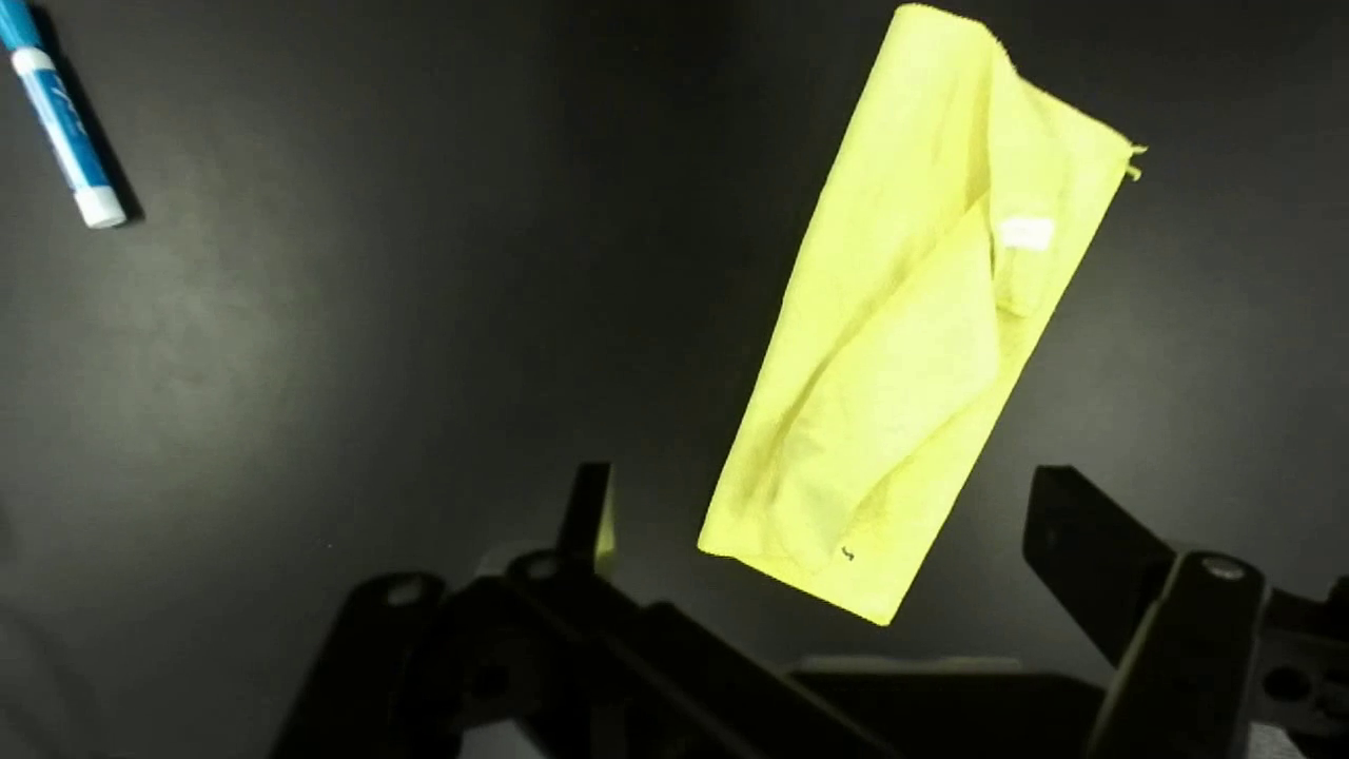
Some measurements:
Operator: Need to know how long the towel is before moving on. Roughly is fine.
Robot: 12in
Operator: What's the minimum gripper opening that fits around the towel? Roughly is fine.
Robot: 6in
